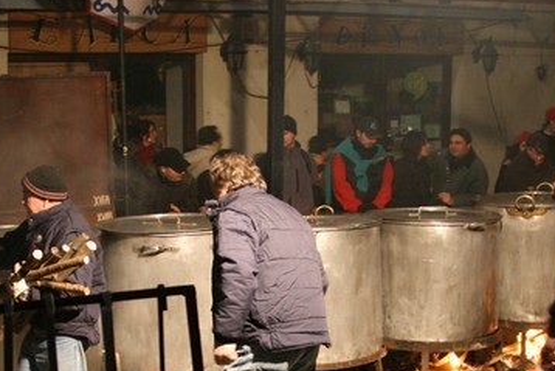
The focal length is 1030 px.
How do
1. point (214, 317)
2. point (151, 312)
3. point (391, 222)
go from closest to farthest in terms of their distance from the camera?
point (214, 317)
point (151, 312)
point (391, 222)

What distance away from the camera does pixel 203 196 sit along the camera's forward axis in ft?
33.9

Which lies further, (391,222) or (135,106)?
(135,106)

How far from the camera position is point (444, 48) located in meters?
17.7

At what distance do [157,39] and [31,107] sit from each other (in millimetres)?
5740

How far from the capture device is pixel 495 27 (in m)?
18.1

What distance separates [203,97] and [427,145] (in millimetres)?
4227

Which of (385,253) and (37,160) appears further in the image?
(37,160)

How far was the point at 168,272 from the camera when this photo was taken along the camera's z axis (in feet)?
22.6

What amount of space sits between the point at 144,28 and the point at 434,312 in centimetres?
840

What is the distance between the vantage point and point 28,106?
9713 mm

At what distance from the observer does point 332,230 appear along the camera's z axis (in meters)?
7.44

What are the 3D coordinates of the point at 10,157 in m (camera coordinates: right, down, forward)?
(-2.51, -0.26, 9.67)

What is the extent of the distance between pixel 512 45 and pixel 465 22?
3.71 ft

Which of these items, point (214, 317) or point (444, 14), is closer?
point (214, 317)

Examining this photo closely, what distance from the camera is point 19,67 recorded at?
1463 cm

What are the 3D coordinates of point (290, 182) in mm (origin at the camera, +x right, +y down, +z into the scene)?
(143, -30, 11381)

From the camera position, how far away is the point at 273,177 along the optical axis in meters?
10.9

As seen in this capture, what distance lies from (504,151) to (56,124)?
10.6 m

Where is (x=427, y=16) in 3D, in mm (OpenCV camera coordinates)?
(2294, -2584, 16167)

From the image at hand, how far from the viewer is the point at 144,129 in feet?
39.7

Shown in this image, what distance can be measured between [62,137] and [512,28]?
35.0 ft

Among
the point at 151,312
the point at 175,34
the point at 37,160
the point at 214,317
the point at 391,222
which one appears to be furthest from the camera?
the point at 175,34
